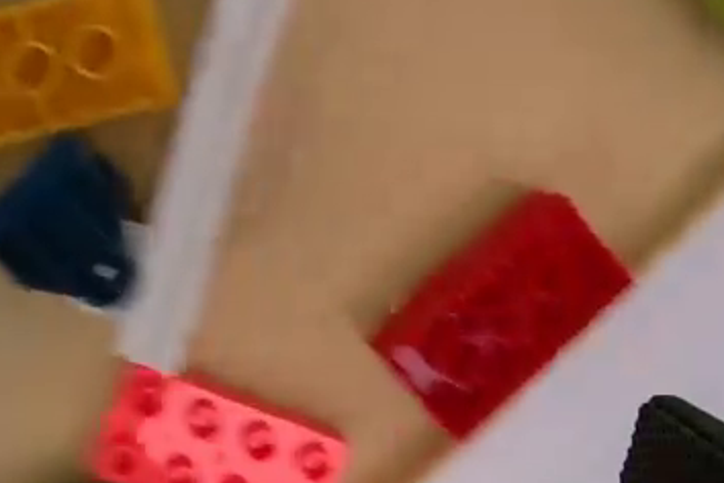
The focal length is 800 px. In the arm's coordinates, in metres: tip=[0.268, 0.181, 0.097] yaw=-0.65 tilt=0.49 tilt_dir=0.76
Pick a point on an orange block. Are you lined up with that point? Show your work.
Orange block: at (39, 68)
Going straight down, the gripper lands at: (208, 294)
Offset right in the picture ≈ -0.043 m
Offset up in the picture ≈ 0.059 m
Picture right, in the arm's axes = (cos(yaw), sin(yaw)) = (cos(-0.65), sin(-0.65)) = (0.796, -0.605)
Picture up, in the arm's axes = (-sin(yaw), cos(yaw)) = (0.605, 0.796)
Move = offset right × picture right + offset up × picture up = -0.043 × (0.796, -0.605) + 0.059 × (0.605, 0.796) = (0.001, 0.073) m
Goal = tip + move = (0.268, 0.181) + (0.001, 0.073) = (0.269, 0.254) m
Length of the move = √(0.001² + 0.073²) = 0.073 m
Lined up (within 0.02 m)? 0.073 ≥ 0.02, so no
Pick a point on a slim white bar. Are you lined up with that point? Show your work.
Slim white bar: at (209, 160)
Going straight down, the gripper lands at: (208, 294)
Offset right in the picture ≈ -0.001 m
Offset up in the picture ≈ 0.037 m
Picture right, in the arm's axes = (cos(yaw), sin(yaw)) = (cos(-0.65), sin(-0.65)) = (0.796, -0.605)
Picture up, in the arm's axes = (-sin(yaw), cos(yaw)) = (0.605, 0.796)
Move = offset right × picture right + offset up × picture up = -0.001 × (0.796, -0.605) + 0.037 × (0.605, 0.796) = (0.022, 0.030) m
Goal = tip + move = (0.268, 0.181) + (0.022, 0.030) = (0.290, 0.211) m
Length of the move = √(0.022² + 0.030²) = 0.037 m
Lined up (within 0.02 m)? 0.037 ≥ 0.02, so no
